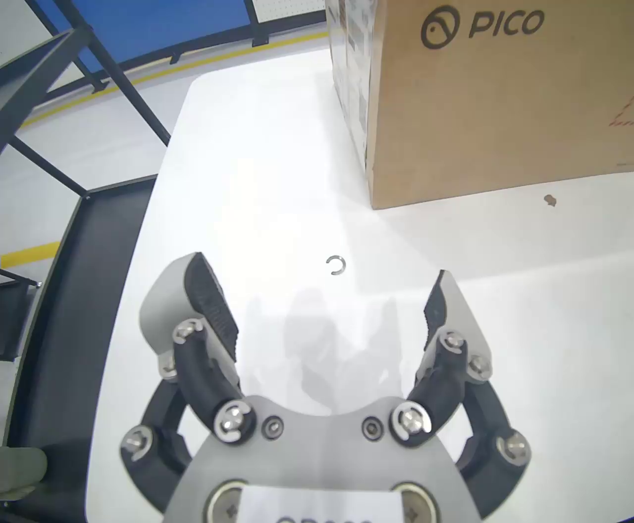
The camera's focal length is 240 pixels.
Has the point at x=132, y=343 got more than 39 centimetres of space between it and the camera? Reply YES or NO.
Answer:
NO
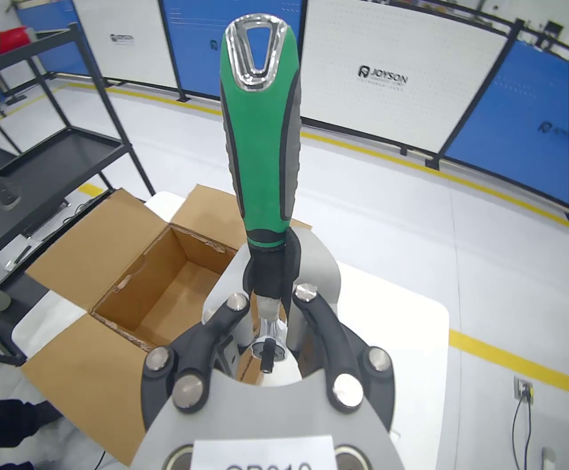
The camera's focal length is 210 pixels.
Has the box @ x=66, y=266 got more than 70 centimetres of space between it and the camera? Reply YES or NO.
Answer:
NO
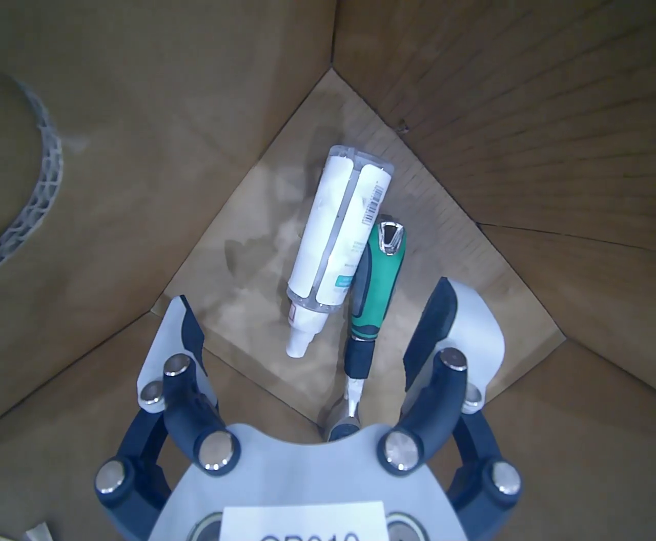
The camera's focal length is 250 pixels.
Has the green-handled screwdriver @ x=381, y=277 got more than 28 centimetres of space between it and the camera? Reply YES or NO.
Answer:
NO
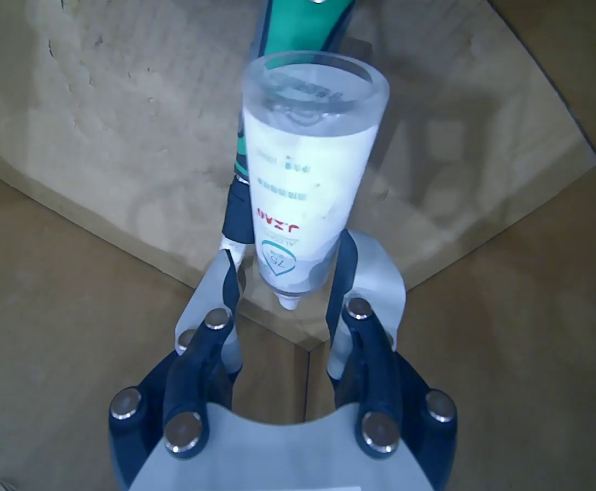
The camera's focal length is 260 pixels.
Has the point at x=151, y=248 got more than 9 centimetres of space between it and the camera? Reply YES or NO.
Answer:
YES
